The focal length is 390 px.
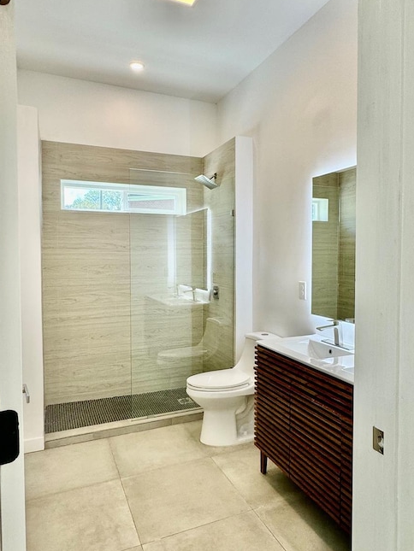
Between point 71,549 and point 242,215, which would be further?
point 242,215

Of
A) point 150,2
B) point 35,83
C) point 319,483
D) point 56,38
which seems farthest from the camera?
point 35,83

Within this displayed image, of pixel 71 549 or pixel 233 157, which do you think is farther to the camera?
pixel 233 157

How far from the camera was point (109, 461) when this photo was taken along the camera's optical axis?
255 cm

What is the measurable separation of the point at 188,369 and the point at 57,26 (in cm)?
267

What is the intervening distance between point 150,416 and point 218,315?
962 mm

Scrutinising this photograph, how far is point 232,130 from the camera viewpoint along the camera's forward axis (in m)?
3.41

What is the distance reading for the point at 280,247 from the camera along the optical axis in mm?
2729

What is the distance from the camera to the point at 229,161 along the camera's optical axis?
3107 millimetres

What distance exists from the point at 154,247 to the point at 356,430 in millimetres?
2610

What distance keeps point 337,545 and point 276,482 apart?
53 centimetres

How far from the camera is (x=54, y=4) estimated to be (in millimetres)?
2273

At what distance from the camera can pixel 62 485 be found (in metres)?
2.30

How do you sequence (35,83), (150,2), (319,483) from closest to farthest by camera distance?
1. (319,483)
2. (150,2)
3. (35,83)

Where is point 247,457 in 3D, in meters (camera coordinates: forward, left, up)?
(2.54, -0.27, -1.18)

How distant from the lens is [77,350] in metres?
3.39

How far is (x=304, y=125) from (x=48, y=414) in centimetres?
287

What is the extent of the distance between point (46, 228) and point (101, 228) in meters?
0.43

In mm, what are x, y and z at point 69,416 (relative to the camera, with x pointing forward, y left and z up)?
(3149, 1074, -1107)

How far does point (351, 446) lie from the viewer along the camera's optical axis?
151 cm

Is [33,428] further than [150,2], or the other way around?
[33,428]

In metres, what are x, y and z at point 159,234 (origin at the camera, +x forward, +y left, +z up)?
(3.36, 0.40, 0.35)

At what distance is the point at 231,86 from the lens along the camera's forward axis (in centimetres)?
332
